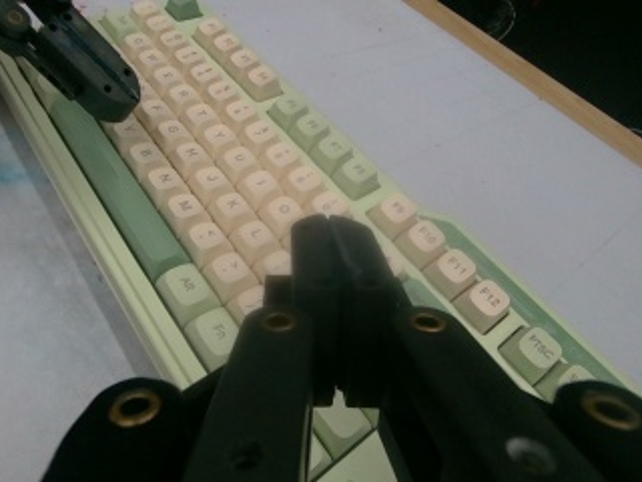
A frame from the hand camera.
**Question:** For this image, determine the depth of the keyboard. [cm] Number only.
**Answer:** 20.9

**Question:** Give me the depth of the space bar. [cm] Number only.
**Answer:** 18.4

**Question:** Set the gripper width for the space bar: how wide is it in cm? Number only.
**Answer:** 1.7

